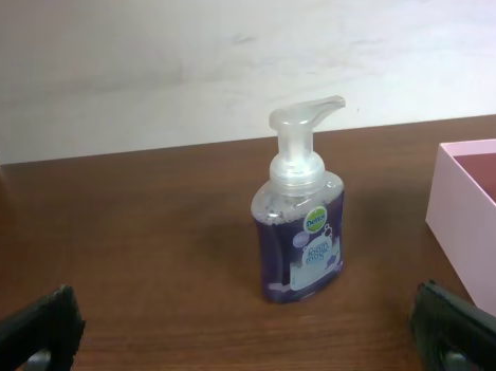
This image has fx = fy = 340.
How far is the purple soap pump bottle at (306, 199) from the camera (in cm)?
26.7
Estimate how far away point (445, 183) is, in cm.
32.0
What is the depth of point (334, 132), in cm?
61.1
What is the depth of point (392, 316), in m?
0.28
